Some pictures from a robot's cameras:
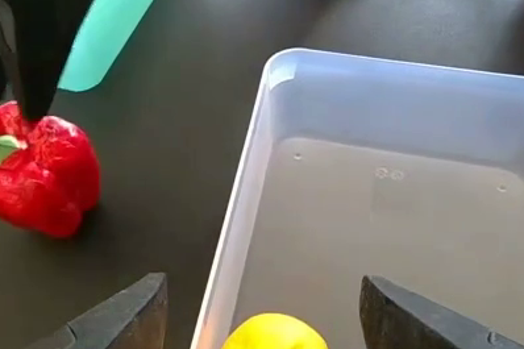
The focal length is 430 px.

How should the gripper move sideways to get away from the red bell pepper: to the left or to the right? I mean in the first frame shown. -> right
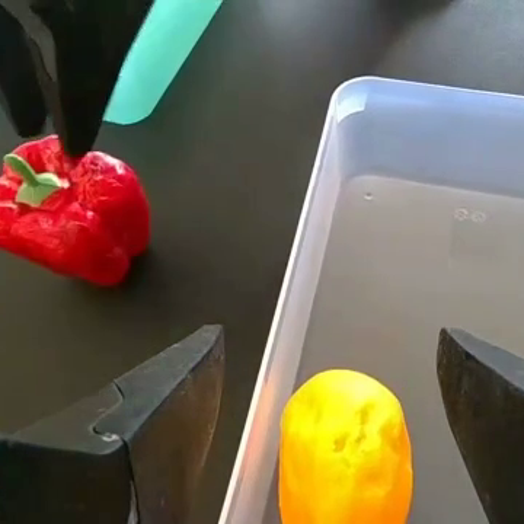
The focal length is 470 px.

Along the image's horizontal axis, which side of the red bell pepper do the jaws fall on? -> right
